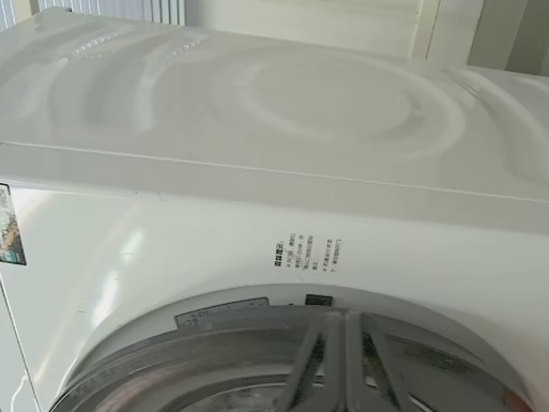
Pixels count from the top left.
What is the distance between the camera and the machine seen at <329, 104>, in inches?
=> 20.9 inches
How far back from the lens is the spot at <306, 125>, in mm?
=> 479 millimetres
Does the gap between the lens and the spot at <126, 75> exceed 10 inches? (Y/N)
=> Y
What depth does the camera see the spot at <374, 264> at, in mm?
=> 381 millimetres
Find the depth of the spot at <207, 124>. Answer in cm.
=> 46.5 centimetres
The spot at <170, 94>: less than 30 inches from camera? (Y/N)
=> Y
